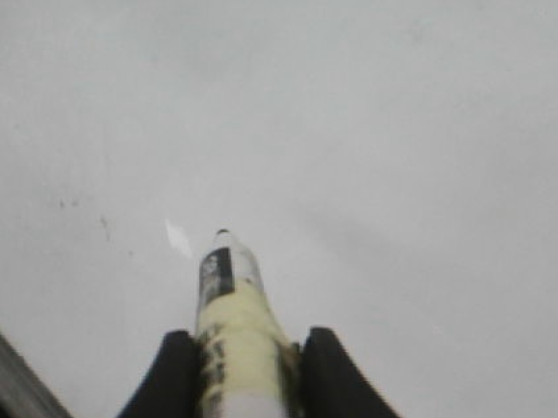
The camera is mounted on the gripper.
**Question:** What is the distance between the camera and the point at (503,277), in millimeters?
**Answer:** about 223 mm

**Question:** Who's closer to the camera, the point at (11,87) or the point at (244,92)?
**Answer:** the point at (244,92)

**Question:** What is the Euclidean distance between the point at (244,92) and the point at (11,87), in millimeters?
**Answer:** about 133 mm

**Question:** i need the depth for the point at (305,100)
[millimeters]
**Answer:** about 262 mm

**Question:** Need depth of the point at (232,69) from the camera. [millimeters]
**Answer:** about 278 mm

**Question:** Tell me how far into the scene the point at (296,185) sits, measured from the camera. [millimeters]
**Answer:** about 257 mm

